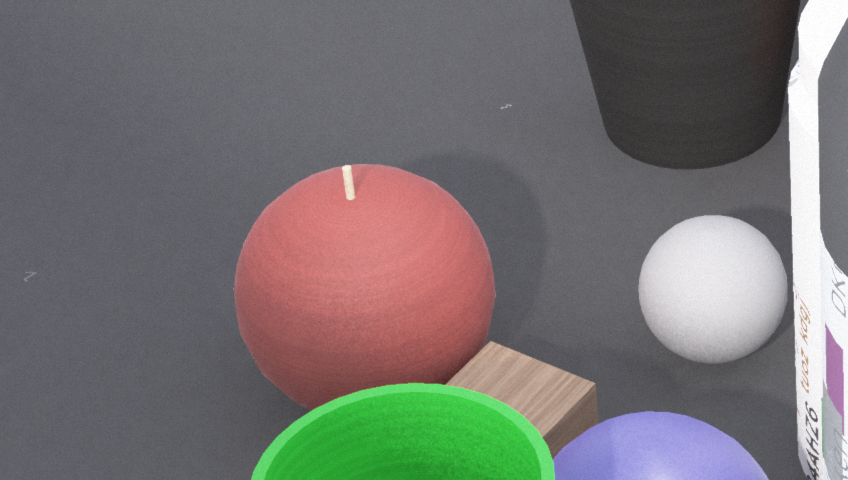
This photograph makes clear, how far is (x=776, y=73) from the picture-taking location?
89.7 cm

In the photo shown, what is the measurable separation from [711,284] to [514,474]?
147 mm

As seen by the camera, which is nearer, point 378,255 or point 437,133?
point 378,255

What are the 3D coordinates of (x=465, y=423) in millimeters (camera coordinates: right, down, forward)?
(10, 44, 685)

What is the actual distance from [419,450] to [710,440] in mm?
77

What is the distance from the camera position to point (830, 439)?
2.196 feet

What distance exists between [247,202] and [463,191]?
6.9 cm

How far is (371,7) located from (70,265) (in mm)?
162

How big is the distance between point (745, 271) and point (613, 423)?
0.100 metres

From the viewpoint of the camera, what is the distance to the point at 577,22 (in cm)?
89.8

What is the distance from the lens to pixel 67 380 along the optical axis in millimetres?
860

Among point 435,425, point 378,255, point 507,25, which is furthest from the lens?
point 507,25

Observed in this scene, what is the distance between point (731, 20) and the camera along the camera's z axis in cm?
86.6

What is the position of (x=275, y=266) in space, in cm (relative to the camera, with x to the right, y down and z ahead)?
(-4.1, 0.7, 79.8)

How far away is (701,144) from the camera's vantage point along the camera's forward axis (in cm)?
90.2

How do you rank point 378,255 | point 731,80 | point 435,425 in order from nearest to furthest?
point 435,425 → point 378,255 → point 731,80

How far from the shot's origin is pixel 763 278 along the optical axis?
31.99 inches

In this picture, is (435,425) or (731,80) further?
(731,80)

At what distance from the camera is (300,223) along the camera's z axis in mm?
799

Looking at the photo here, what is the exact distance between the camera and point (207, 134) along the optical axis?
0.952 meters

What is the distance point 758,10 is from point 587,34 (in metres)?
0.056

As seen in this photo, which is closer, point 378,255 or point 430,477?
point 430,477

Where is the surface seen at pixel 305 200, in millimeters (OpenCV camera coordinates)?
(-33, -11, 807)
